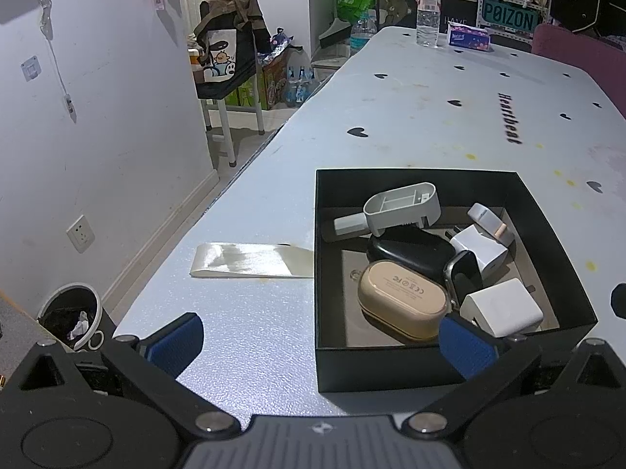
**Question:** How long do you think the strip is? (in mm)
**Answer:** 112 millimeters.

**Question:** Guess how far the strip is from the lens. (in mm)
**Answer:** Close to 324 millimeters.

**Question:** How far does the watch lie from the point of view of this shot? (in mm)
**Answer:** Approximately 273 millimeters.

**Question:** Estimate the distance from the camera to the bottle. (in mm)
**Answer:** Looks like 785 millimeters.

**Question:** So how far away from us is the box in this picture? (in mm)
**Answer:** Roughly 214 millimeters from the viewpoint.

